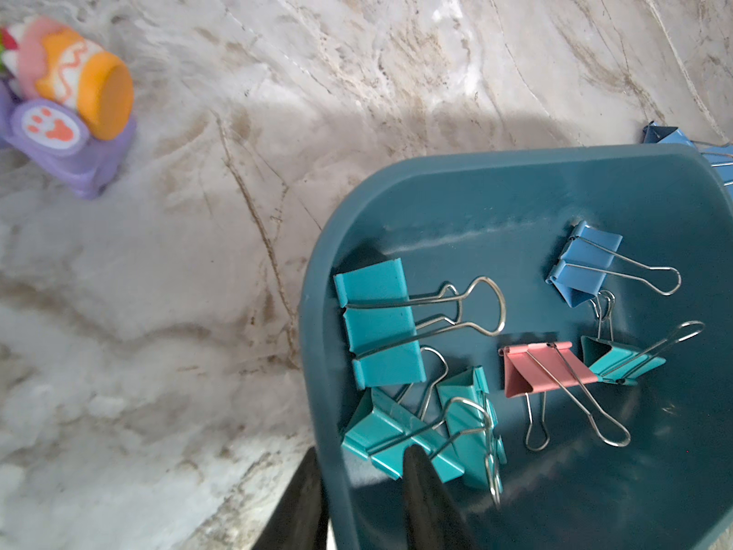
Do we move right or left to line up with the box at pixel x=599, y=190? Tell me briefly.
The box at pixel x=599, y=190? right.
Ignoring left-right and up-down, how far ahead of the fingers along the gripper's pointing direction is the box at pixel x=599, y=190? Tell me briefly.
Looks like 10.4 centimetres.
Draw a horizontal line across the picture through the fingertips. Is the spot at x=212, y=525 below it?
Yes.
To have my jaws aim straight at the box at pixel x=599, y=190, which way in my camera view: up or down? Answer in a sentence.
Shift up, then it points at the box at pixel x=599, y=190.
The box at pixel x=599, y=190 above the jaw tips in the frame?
Yes.
